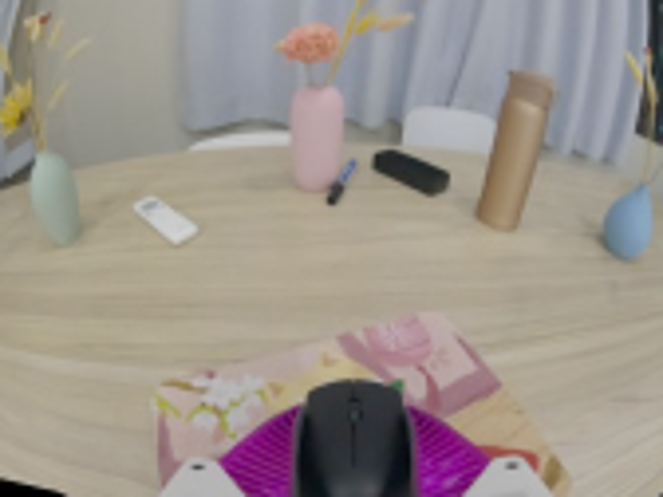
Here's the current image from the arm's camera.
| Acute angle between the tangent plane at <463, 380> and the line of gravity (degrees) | 90 |
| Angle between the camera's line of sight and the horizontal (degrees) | 36 |
